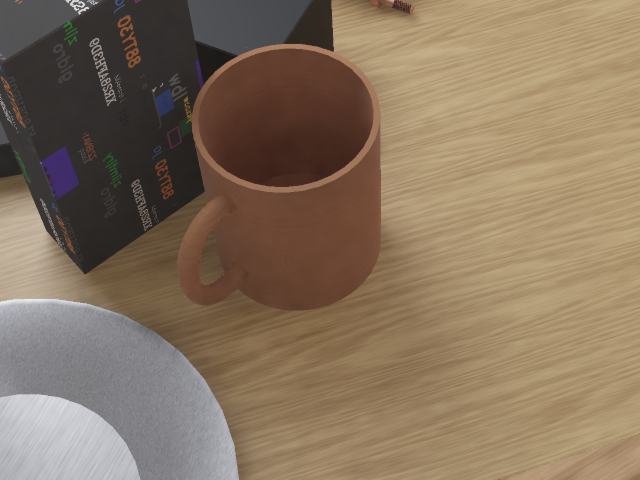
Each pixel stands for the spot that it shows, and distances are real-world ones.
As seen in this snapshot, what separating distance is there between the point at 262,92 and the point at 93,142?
0.089 meters

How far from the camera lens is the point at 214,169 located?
0.559 metres

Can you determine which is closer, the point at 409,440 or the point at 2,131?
the point at 409,440

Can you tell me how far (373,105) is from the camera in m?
0.575

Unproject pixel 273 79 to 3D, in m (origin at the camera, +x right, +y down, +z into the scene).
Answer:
(-0.023, -0.079, 0.614)

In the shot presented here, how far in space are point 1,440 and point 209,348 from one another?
0.361ft

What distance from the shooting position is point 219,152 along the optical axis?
625mm

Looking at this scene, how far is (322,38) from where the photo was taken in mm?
705

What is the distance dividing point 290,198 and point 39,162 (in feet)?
0.391

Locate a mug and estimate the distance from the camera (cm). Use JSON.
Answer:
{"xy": [286, 143], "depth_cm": 65.8}

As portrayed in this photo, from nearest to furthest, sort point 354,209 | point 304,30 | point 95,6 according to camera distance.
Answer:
point 95,6
point 354,209
point 304,30

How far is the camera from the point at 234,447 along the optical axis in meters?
0.580

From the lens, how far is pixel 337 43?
0.736 metres

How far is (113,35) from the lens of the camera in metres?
0.549

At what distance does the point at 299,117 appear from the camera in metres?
0.640

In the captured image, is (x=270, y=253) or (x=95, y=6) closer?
(x=95, y=6)

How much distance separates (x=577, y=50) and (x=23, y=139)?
33.0 cm

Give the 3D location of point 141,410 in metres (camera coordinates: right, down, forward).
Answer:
(-0.086, 0.082, 0.602)
